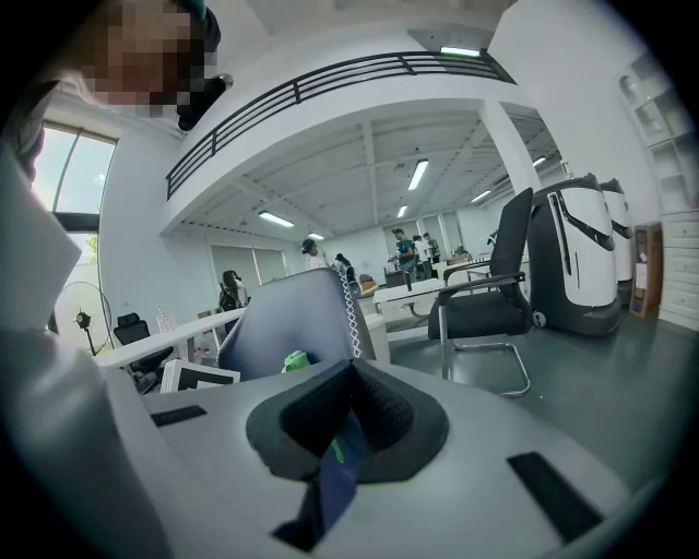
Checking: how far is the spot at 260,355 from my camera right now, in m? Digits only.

0.30

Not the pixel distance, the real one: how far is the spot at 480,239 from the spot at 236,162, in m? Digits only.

6.20

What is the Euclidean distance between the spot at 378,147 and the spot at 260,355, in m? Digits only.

3.05

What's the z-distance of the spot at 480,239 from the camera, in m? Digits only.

4.42

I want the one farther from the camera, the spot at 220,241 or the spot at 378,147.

spot at 220,241

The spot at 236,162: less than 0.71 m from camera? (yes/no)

No.

